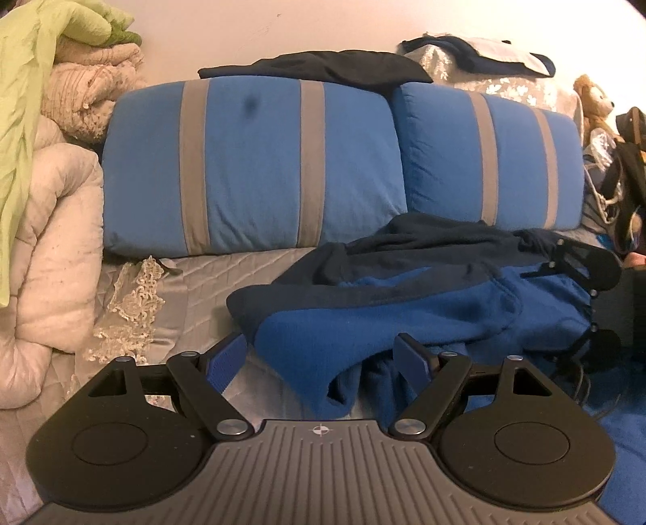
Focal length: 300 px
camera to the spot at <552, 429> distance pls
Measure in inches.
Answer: 1.8 in
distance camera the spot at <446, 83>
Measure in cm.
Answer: 58.1 cm
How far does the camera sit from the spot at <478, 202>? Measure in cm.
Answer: 54.9 cm
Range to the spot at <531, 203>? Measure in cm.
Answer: 56.0 cm
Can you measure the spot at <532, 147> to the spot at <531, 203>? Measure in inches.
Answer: 5.4 in
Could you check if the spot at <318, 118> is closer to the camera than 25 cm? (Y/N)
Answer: N
